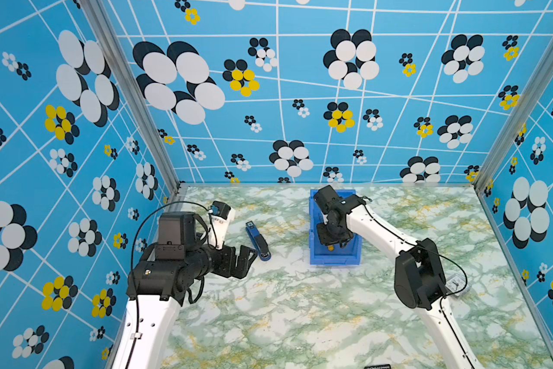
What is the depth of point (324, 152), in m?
1.162
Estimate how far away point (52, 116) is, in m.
0.685
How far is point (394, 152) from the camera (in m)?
1.151
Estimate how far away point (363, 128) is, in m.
1.078
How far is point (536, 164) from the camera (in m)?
0.966
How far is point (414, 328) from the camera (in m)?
0.879
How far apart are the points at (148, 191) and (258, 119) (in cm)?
45.3
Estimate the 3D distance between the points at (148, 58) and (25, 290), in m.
0.651
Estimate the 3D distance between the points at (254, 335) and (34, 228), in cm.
55.7
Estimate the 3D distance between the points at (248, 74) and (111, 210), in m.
0.549
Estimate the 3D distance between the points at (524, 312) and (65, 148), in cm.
125.3
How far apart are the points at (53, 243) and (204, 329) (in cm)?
41.6
